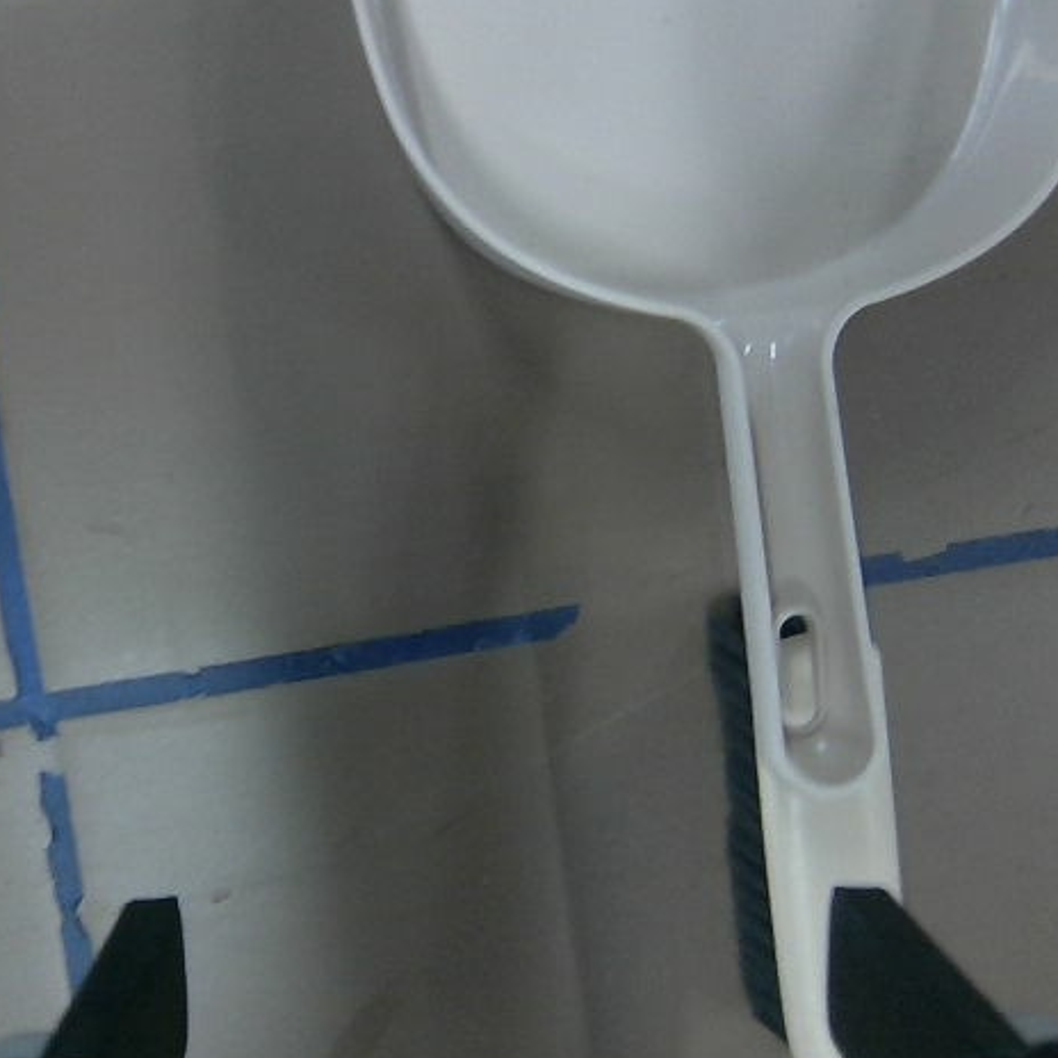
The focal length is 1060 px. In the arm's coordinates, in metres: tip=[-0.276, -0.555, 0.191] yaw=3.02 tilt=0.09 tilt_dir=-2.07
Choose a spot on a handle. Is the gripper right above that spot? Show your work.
Handle: pixel (828, 822)
Spot straight below the gripper: (438, 697)
Offset right in the picture ≈ 0.109 m
Offset up in the picture ≈ -0.029 m
Picture right, in the arm's axes = (cos(yaw), sin(yaw)) = (cos(3.02), sin(3.02)) = (-0.993, 0.121)
Picture up, in the arm's axes = (-sin(yaw), cos(yaw)) = (-0.121, -0.993)
Move = offset right × picture right + offset up × picture up = 0.109 × (-0.993, 0.121) + (-0.029) × (-0.121, -0.993) = (-0.105, 0.042) m
New position = tip + move = (-0.276, -0.555) + (-0.105, 0.042) = (-0.381, -0.513) m
Distance to move = √((-0.105)² + 0.042²) = 0.113 m
Lined up (within 0.02 m)? 0.113 ≥ 0.02, so no
